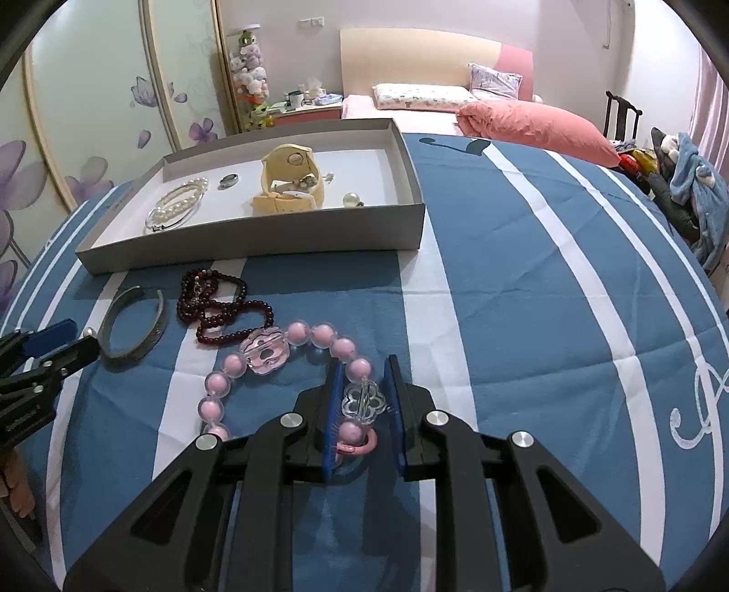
Which one's nearer, the spot at <366, 386> or the spot at <442, 85>?

the spot at <366, 386>

I need to know: is the spot at <154, 190> nearer the camera than the spot at <465, 191> is? Answer yes or no.

no

What's the camera depth reading for the spot at <568, 306>?

5.7 inches

Is the spot at <554, 425> at less than 2 inches from the camera? Answer yes or no.

no

How far is the spot at <569, 168> from me, looking through this camera?

11.5 inches

Distance from the spot at <442, 85> to the spot at <465, 191>?

77.4 inches

How far apart are the spot at <569, 168> and the spot at <568, 306> in real space, point to point?

11.4 inches

